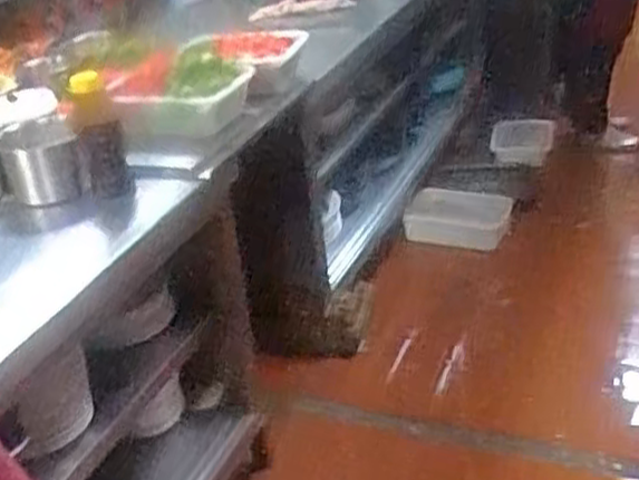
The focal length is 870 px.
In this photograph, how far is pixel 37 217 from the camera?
143.8 centimetres

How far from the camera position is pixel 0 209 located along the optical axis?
1.44 m

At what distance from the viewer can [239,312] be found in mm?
1497

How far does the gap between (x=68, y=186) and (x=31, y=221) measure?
0.10 meters

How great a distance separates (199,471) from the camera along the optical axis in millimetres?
1653

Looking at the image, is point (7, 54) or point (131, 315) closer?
point (131, 315)

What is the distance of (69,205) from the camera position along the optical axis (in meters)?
1.41

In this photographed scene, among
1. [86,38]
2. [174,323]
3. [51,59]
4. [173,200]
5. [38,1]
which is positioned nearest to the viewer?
[173,200]

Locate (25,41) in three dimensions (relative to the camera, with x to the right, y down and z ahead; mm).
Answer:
(-707, -475, 2072)

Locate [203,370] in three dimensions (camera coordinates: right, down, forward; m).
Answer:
(-0.212, 0.237, 1.587)

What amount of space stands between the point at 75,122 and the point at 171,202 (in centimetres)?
23.1

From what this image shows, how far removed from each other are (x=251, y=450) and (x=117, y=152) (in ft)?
2.30

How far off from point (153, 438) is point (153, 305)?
0.31m

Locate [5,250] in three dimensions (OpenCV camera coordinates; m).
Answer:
(-0.520, 0.018, 1.427)

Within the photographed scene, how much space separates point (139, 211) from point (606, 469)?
1140 mm

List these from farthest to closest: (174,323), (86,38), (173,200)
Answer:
(86,38) > (174,323) > (173,200)

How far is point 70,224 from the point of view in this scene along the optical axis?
141.2cm

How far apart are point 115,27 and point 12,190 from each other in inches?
28.99

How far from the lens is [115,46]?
6.392 feet

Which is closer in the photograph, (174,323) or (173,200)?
(173,200)

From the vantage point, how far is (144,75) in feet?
5.70

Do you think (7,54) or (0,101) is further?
(7,54)

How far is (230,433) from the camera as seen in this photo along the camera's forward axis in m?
1.60
